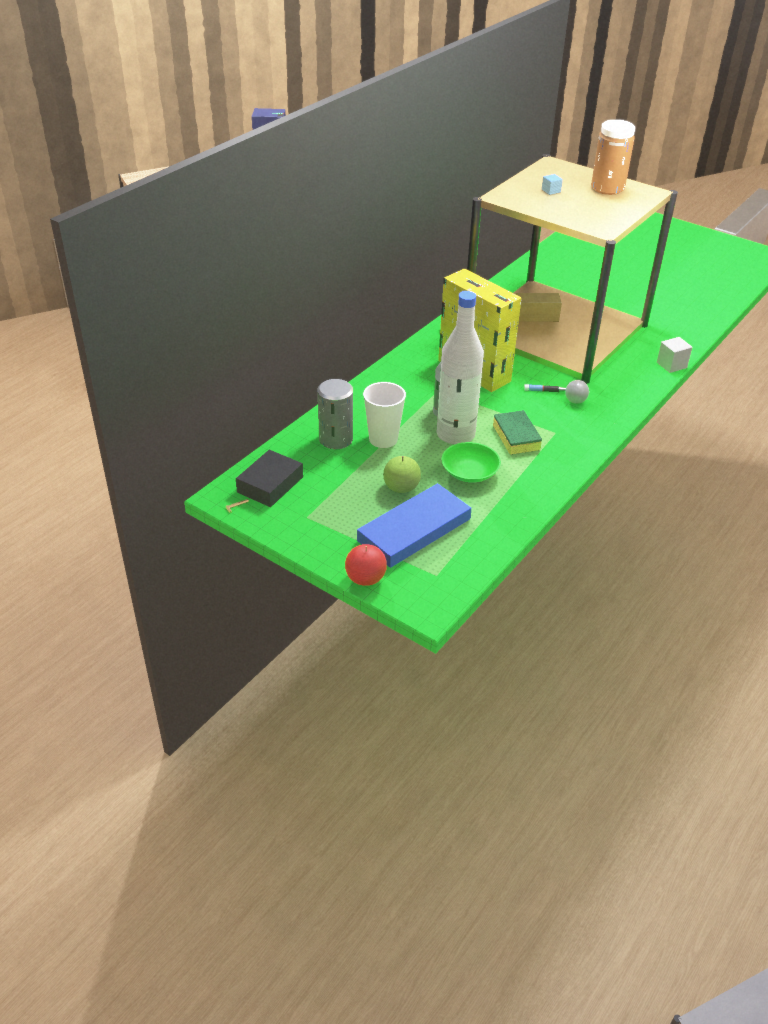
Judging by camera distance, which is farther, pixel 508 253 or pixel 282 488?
pixel 508 253

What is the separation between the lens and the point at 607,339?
2.197 metres

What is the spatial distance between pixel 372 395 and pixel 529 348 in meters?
0.446

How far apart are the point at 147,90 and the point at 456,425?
248.0 centimetres

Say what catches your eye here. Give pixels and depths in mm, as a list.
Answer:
- jar [613, 157]: 1989 mm
- block [552, 184]: 2026 mm

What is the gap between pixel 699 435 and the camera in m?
3.513

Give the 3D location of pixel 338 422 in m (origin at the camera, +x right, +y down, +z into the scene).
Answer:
(-0.085, -0.166, 1.865)

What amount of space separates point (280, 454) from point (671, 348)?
34.14 inches

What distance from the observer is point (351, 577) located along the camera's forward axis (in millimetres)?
1619

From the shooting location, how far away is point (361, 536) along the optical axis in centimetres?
170.3

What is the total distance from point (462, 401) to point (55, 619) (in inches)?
59.66

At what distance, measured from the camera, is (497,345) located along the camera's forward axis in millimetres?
1989

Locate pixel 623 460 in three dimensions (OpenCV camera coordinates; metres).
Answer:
(0.811, -0.174, 3.399)

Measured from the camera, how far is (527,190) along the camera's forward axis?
205.4 cm

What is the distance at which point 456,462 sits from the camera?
6.165ft

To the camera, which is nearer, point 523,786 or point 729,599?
point 523,786

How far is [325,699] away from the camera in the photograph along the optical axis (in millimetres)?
2624

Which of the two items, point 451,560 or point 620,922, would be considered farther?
point 620,922
